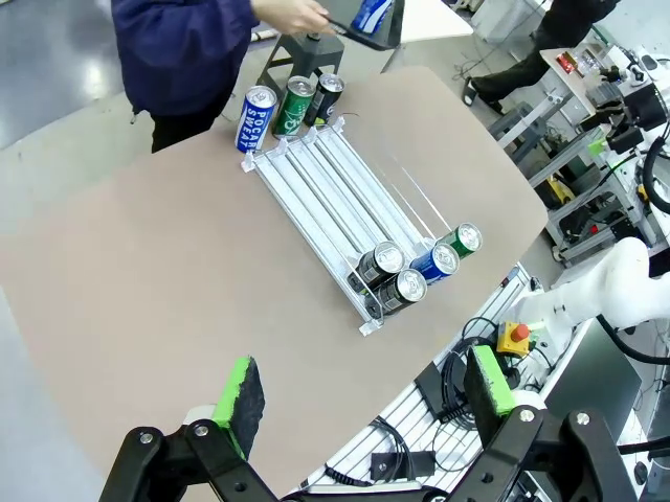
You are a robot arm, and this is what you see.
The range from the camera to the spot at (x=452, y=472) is 28.8 inches.
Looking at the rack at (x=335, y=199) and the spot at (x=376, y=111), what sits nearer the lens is the rack at (x=335, y=199).
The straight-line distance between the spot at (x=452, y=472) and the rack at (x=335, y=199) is 25.8 inches.
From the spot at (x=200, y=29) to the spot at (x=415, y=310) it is 25.0 inches.
